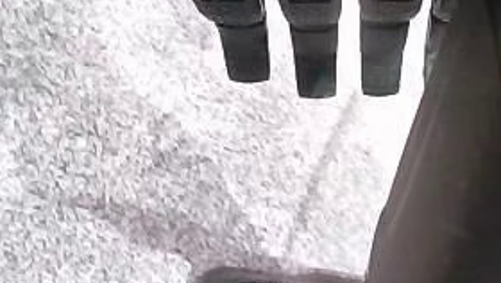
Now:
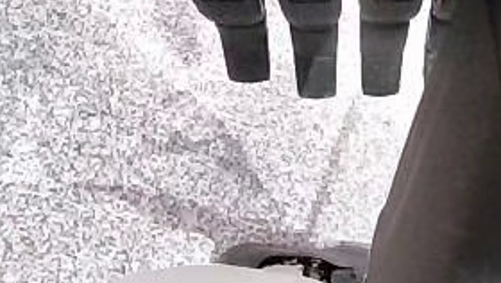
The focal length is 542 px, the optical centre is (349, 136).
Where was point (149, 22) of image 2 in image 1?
[139, 45]
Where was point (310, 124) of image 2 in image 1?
[290, 151]
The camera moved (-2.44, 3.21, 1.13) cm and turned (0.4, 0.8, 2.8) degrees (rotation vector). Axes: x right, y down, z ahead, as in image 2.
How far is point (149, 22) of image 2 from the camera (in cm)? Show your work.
In image 1: (139, 45)
Lens distortion: small
Without the rotation = (139, 45) rotated by (-0.4, -0.8, -2.8) degrees = (126, 59)
Shift in y = 59 − 22 = 37 px
Pixels from centre = 59 − 136 = -77 px
Depth = (focal length × move down − pixels from centre × move ahead) ÷ shift = (542 × 3.21 − (-77) × 1.13) ÷ 37 = (1739.82 − (-87.01)) ÷ 37 = 1826.83 ÷ 37 = 49.4 cm
